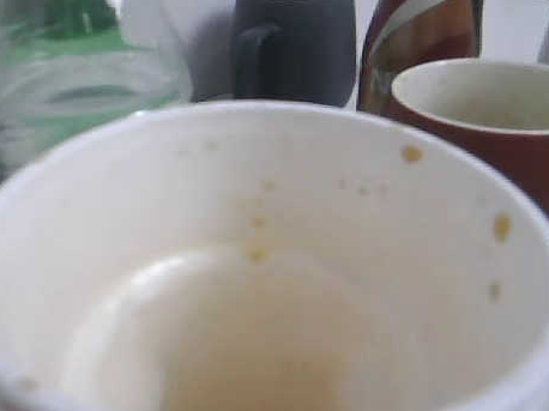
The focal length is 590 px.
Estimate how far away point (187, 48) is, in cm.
44.3
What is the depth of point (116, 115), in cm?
15.2
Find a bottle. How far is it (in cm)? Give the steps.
Pixel: (421, 25)
Opposite edges: (365, 46), (478, 46)
Span in the image = 478 - 365 = 113 px
True span ~ 5.7 cm
Distance from the camera = focal length * true span / span in the image = 590 * 5.7 / 113 = 29.8 cm
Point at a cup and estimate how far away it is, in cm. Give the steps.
Pixel: (293, 38)
Opposite edges: (231, 42), (355, 42)
Span in the image = 355 - 231 = 124 px
True span ~ 8.4 cm
Distance from the camera = focal length * true span / span in the image = 590 * 8.4 / 124 = 40.0 cm
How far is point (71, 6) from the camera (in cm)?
14.7
